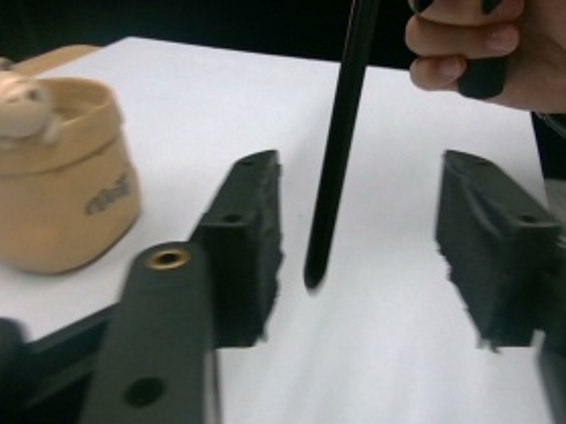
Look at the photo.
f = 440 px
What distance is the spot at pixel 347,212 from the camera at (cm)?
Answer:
28.4
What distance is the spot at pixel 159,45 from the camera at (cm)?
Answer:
60.1
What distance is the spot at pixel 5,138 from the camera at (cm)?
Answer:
19.6
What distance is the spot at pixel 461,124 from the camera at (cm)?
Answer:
39.5
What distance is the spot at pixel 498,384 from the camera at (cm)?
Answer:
18.0
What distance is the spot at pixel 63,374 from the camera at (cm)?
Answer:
7.1
